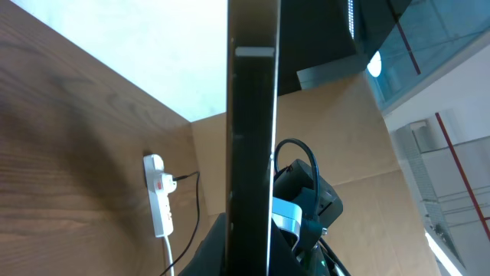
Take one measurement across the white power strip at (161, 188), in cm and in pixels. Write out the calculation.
Actual size ≈ 20.4 cm
Opposite edges: (156, 155), (169, 234)
Size in the image = √((169 - 156)² + (234 - 155)²) = 80 px
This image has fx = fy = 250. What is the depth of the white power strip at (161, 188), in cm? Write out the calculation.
Distance from the camera = focal length · actual size / size in the image = 250 · 20.4 / 80 = 63.8 cm
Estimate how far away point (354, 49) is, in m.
0.957
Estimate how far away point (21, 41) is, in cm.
37.9
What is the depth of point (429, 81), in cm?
210.1
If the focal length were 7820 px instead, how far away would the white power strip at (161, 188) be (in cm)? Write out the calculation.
Distance from the camera = focal length · actual size / size in the image = 7820 · 20.4 / 80 = 1994.1 cm
